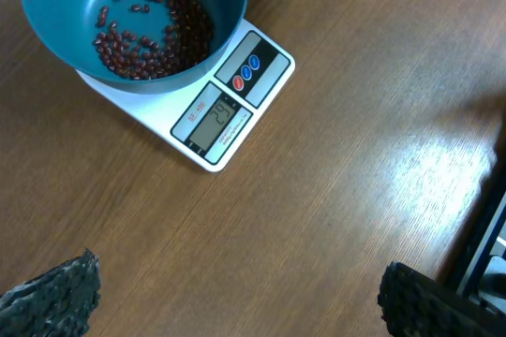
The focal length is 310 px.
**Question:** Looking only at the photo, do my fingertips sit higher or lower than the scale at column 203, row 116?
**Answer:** lower

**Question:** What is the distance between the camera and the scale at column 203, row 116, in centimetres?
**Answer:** 30.2

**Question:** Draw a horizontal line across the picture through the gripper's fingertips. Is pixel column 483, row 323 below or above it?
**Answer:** below

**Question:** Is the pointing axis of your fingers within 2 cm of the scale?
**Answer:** no

